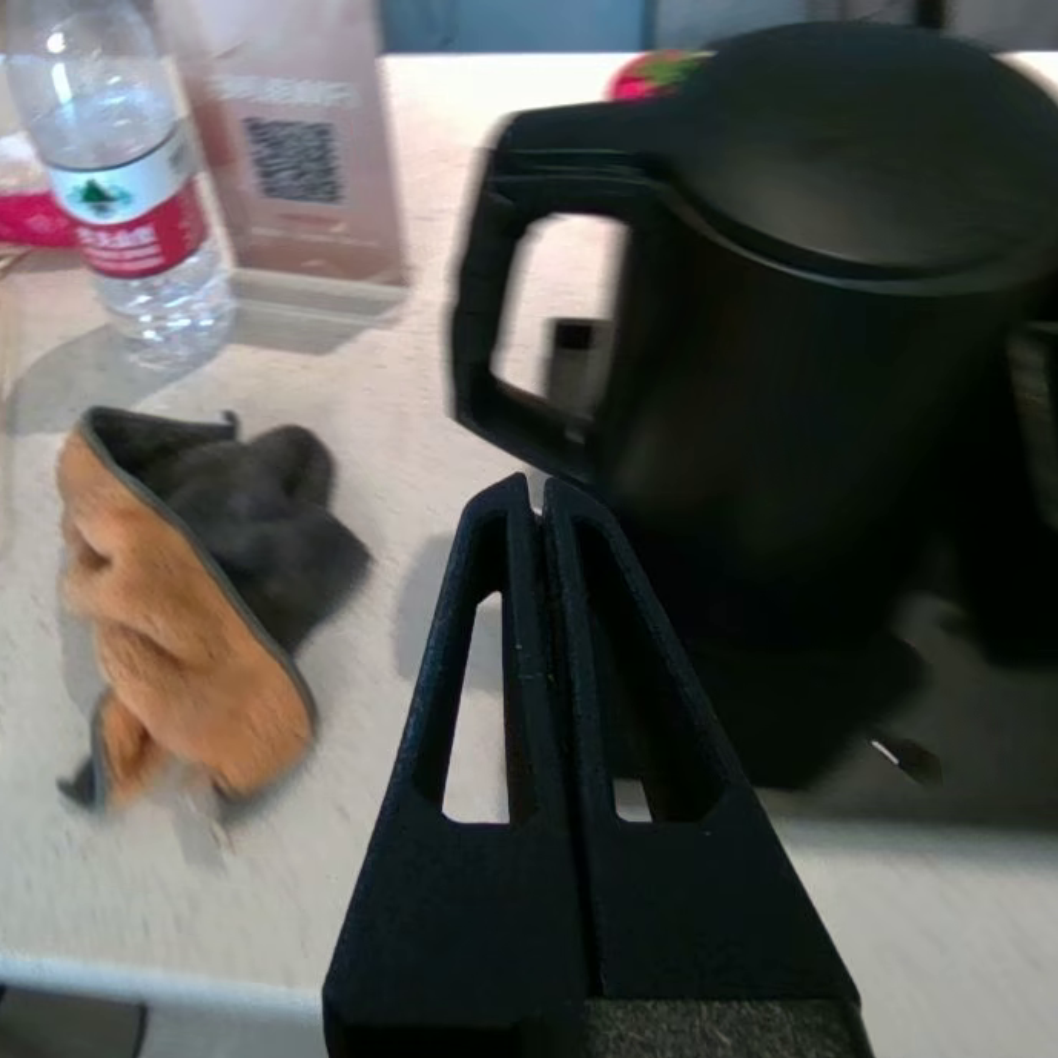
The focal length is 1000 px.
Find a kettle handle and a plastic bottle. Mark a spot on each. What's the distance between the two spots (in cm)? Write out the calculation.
Kettle handle: pixel (567, 166), depth: about 28.4 cm
Plastic bottle: pixel (83, 59), depth: about 39.5 cm
Difference in the image plane: about 19.9 cm
Depth difference = 39.5 - 28.4 = 11.1 cm
Straight-line distance = sqrt(difference in the image plane^2 + depth difference^2) = sqrt(19.9^2 + 11.1^2) = 22.8 cm
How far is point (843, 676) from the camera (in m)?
0.39
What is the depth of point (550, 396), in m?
0.48
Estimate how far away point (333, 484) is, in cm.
46.4
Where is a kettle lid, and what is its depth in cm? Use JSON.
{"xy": [868, 151], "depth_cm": 26.3}
